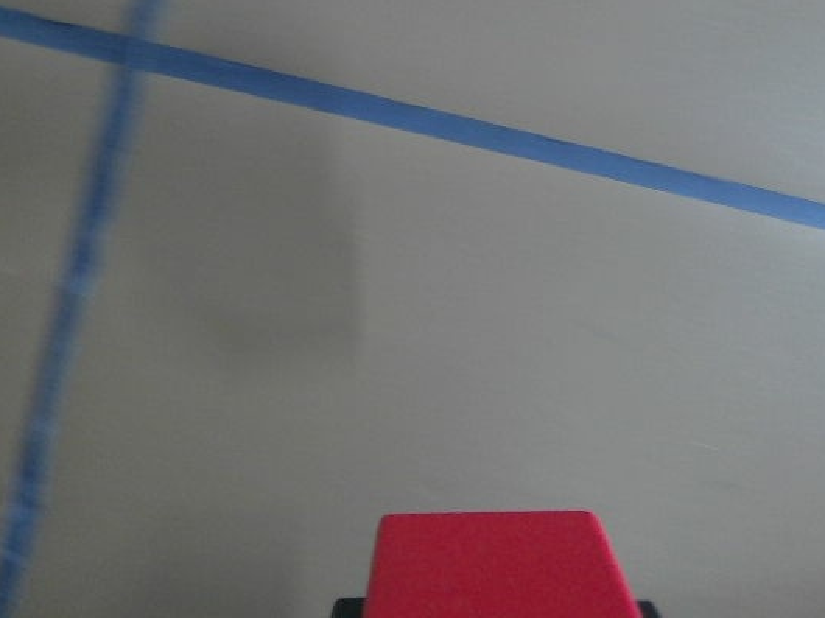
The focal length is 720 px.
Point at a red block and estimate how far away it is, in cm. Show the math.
Location: (483, 564)
Endpoints: (374, 564), (617, 564)
Span in pixels = 617 − 374 = 243 px
Physical span ≈ 5.0 cm
Depth = focal length × physical span ÷ span in pixels = 720 × 5.0 ÷ 243 = 14.8 cm
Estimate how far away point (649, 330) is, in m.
0.267
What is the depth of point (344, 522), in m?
0.254
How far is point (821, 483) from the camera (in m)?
0.283
